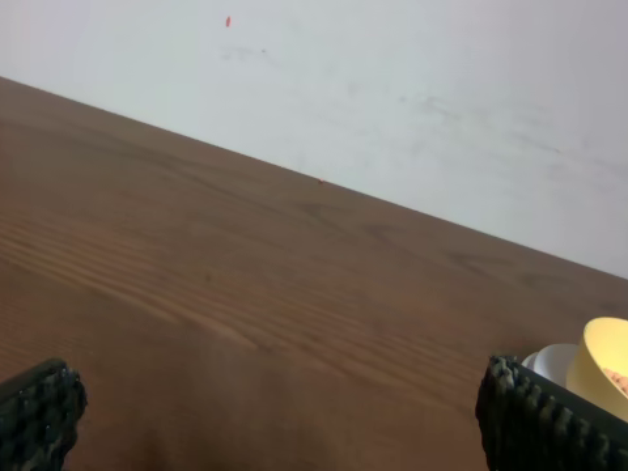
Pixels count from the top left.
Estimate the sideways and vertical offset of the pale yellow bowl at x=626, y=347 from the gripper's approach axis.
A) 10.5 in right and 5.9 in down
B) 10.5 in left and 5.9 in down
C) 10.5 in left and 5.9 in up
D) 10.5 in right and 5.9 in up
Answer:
A) 10.5 in right and 5.9 in down
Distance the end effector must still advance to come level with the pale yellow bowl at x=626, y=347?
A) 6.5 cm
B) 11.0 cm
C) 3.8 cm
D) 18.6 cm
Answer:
D) 18.6 cm
